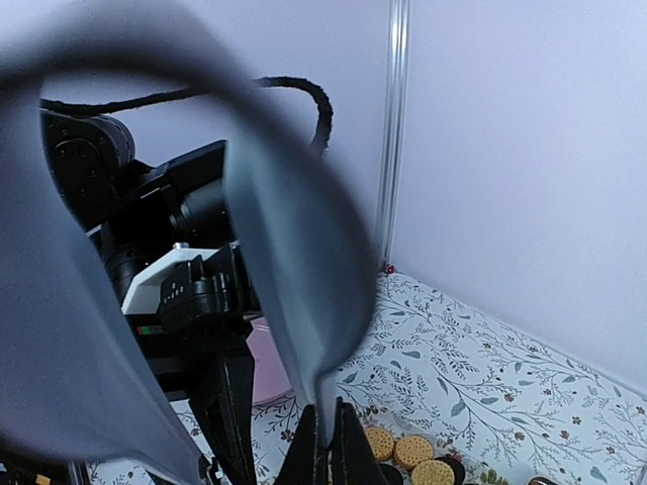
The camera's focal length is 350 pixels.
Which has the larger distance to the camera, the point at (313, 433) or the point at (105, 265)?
The point at (105, 265).
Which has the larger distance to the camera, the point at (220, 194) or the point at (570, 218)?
The point at (570, 218).
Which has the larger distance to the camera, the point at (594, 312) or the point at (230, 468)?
The point at (594, 312).
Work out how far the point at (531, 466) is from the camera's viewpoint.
12.1in.
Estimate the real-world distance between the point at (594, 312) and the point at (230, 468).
23.9in.
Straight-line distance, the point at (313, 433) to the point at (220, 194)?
6.6in.
